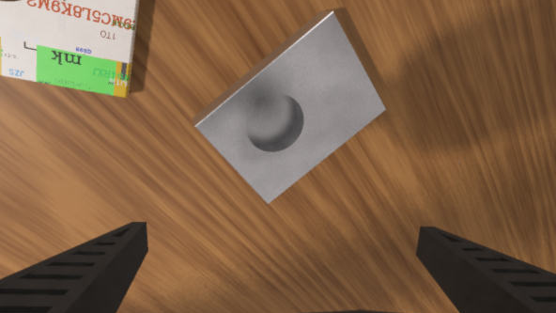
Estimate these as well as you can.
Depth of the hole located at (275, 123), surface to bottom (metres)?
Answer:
0.01
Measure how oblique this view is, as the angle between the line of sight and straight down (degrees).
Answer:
30
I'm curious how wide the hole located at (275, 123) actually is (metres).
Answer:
0.03
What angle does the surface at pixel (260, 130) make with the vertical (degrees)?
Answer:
90
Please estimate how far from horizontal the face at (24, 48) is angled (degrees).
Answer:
0
